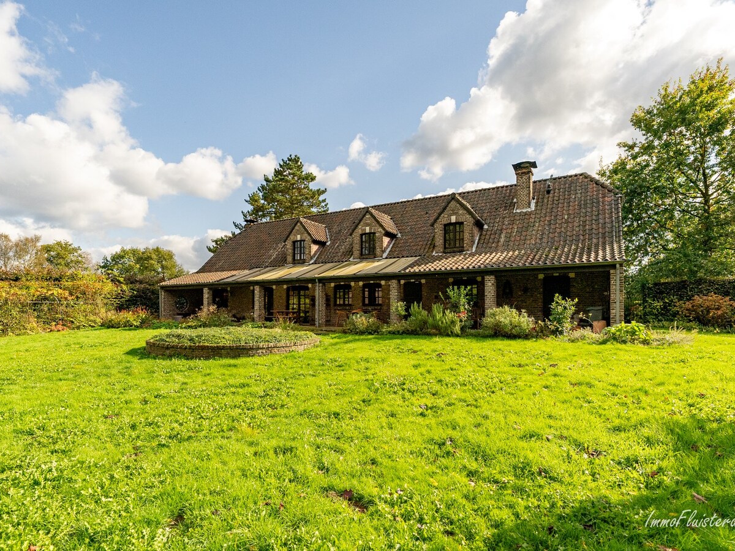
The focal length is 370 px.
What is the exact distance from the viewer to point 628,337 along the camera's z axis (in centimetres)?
1090

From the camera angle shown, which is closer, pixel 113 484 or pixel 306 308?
pixel 113 484

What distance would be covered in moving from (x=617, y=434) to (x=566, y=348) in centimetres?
566

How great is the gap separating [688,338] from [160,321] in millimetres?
22877

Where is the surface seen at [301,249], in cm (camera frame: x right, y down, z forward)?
(-409, -159, 2244)

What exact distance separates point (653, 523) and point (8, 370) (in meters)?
12.8

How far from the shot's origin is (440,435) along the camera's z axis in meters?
5.08

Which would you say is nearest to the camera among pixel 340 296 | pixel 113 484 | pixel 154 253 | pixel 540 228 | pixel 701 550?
pixel 701 550

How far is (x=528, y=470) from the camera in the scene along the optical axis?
418 cm

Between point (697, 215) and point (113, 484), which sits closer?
point (113, 484)

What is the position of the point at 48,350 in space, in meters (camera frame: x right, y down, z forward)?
(-10.27, 2.41, 11.57)

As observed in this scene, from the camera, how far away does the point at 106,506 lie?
3.60m

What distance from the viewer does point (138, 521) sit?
341cm

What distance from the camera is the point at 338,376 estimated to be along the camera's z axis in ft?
26.5

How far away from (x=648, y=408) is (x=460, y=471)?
3.58m

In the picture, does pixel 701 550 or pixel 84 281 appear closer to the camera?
pixel 701 550

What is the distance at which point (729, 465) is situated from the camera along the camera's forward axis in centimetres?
408

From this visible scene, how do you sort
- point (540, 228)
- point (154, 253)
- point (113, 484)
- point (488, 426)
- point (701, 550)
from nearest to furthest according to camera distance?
point (701, 550), point (113, 484), point (488, 426), point (540, 228), point (154, 253)

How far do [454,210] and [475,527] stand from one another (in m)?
16.3

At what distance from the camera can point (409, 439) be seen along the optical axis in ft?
16.4

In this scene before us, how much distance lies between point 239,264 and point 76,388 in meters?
17.4

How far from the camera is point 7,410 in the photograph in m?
6.16

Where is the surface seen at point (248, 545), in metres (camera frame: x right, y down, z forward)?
(-1.03, 2.34, 3.16)
